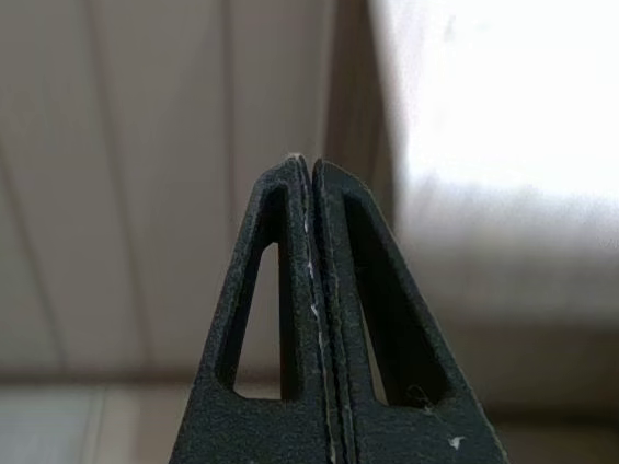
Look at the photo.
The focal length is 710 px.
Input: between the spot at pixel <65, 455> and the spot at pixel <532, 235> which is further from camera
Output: spot at pixel <65, 455>
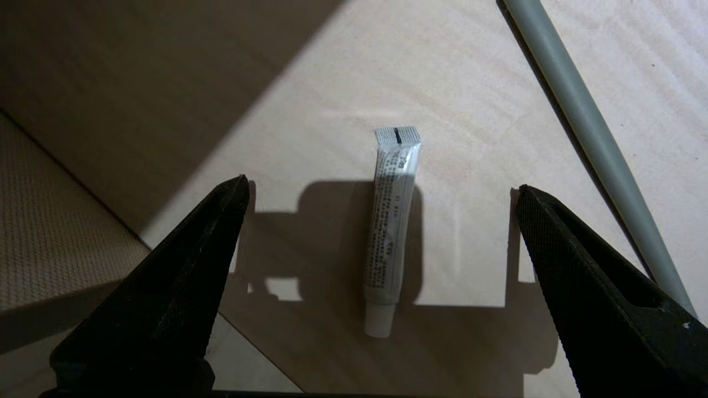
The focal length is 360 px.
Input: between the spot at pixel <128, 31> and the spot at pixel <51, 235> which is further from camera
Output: spot at pixel <128, 31>
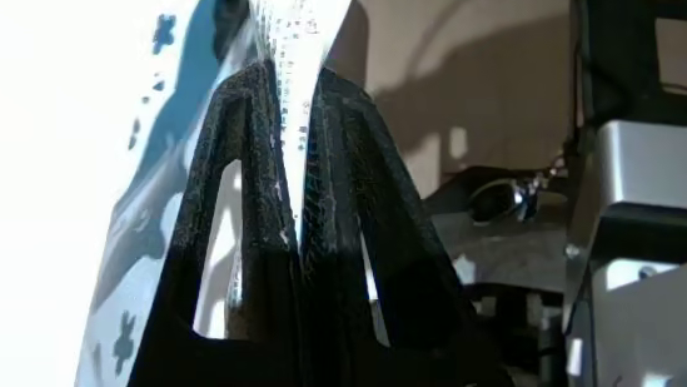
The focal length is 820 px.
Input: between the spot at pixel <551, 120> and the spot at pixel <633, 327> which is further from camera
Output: spot at pixel <551, 120>
